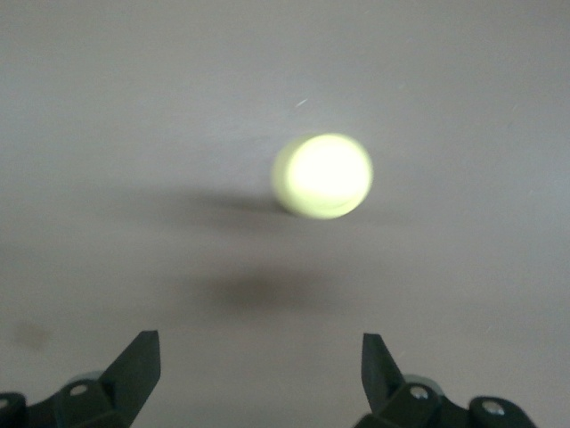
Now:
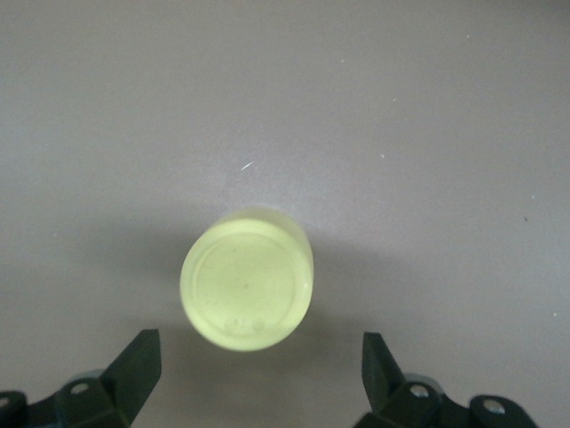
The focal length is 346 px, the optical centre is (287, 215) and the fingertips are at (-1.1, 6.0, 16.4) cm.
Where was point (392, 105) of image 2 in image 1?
[407, 44]
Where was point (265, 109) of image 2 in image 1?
[311, 55]
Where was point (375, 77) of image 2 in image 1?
[393, 21]
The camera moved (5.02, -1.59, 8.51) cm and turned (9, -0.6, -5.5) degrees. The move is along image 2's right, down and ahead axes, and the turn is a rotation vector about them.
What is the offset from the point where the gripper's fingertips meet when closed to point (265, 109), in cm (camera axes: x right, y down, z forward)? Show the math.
Same point in image 1: (311, 55)
Lens distortion: small
With the camera's turn undone = (311, 55) rotated by (-9, 0.6, 5.5) degrees = (325, 120)
Disparity in x = 325 − 265 = 60 px
Pixels from centre = 325 − 287 = 38 px
Depth = (focal length × move right − pixels from centre × move ahead) ÷ disparity = (346 × 5.02 − 38 × 8.51) ÷ 60 = (1736.92 − 323.38) ÷ 60 = 1413.54 ÷ 60 = 23.6 cm
Right of the camera = (x − centre x) × depth ÷ focal length = (265 − 287) × 23.6 ÷ 346 = -1.5 cm
Down from the camera = (y − centre y) × depth ÷ focal length = (109 − 215) × 23.6 ÷ 346 = -7.2 cm
From the fingertips = (right, down, depth) − fingertips = (-1.5, -7.2, 23.6) − (-1.1, 6.0, 16.4) = (-0.4, -13.2, 7.2) cm
Would the fingertips close on that exact spot? no
